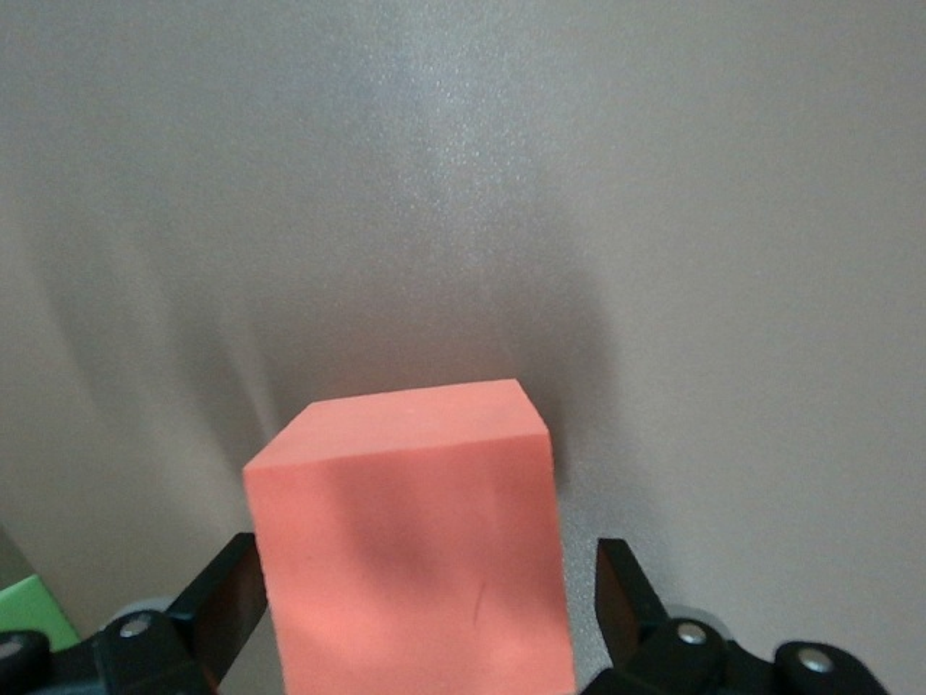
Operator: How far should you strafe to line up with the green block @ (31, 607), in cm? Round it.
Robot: Left by 12 centimeters.
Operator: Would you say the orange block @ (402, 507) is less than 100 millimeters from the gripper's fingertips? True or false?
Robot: True.
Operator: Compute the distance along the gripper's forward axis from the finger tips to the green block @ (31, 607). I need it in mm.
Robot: 6 millimeters.
